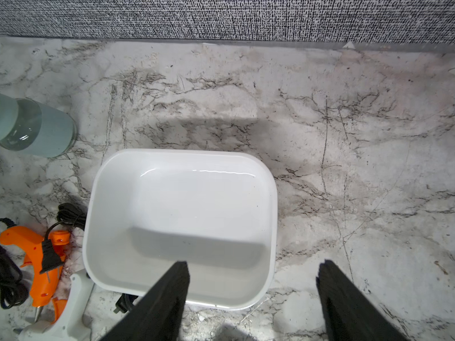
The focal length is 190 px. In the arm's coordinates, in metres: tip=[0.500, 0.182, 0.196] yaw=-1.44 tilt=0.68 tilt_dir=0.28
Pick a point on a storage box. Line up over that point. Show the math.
Storage box: at (179, 200)
Going straight down, the gripper lands at: (267, 238)
Error right in the picture ≈ -0.141 m
Error up in the picture ≈ 0.041 m
Picture right, in the arm's axes = (cos(yaw), sin(yaw)) = (cos(-1.44), sin(-1.44)) = (0.130, -0.991)
Picture up, in the arm's axes = (-sin(yaw), cos(yaw)) = (0.991, 0.130)
Move = error right × picture right + error up × picture up = -0.141 × (0.130, -0.991) + 0.041 × (0.991, 0.130) = (0.022, 0.145) m
New position = tip + move = (0.500, 0.182) + (0.022, 0.145) = (0.522, 0.327) m
Length of the move = √(0.022² + 0.145²) = 0.147 m
Lined up to begin with (within 0.02 m)? 0.147 ≥ 0.02, so no
